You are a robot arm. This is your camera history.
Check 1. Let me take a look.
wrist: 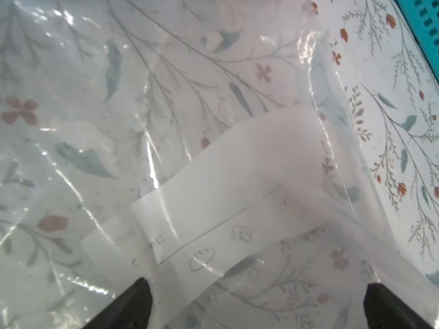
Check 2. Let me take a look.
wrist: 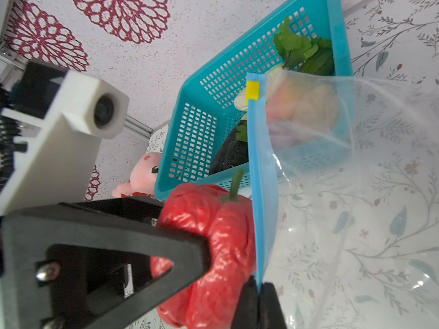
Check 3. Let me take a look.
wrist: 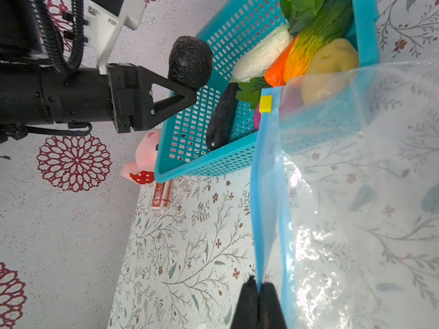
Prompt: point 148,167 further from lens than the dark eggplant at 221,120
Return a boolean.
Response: true

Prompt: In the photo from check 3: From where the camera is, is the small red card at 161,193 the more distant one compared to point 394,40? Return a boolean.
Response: true

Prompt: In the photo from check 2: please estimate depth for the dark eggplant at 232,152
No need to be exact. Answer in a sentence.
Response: That's 38 cm.

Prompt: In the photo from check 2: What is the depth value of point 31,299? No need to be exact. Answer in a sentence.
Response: The depth is 10 cm.

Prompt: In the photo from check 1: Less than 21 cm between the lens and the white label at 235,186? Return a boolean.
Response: true

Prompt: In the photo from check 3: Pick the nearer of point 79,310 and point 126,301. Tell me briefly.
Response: Closer: point 126,301

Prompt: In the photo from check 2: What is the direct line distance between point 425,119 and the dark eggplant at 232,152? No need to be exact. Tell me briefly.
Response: Roughly 27 cm in a straight line.

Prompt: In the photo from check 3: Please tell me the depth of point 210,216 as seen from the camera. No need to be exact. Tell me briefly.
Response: Around 42 cm.

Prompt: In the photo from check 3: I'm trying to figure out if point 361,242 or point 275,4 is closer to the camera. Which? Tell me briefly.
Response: Point 361,242, it seems.

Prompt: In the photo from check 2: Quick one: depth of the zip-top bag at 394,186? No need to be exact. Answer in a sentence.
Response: It's 23 cm away.

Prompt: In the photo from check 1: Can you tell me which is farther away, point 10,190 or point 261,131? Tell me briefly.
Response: Probably point 261,131.

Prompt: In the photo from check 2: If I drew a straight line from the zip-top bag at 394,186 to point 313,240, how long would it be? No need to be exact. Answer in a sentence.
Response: I get 12 cm.

